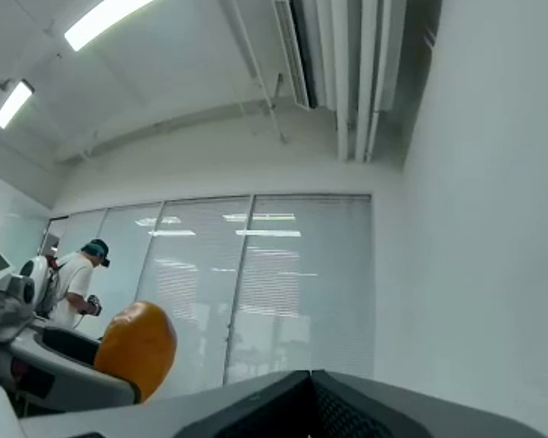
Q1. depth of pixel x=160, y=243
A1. Pixel x=160, y=243 sits about 2.25 meters away.

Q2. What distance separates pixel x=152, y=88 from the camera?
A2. Somewhere near 2.43 meters.

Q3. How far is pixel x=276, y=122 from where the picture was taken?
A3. 2.22 meters or so.

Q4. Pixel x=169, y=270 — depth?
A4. That's 2.06 meters.

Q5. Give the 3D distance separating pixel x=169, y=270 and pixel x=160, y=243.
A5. 0.35 meters

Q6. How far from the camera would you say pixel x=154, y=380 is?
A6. I'd estimate 0.15 meters.

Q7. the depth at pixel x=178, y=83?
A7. Around 2.36 meters.

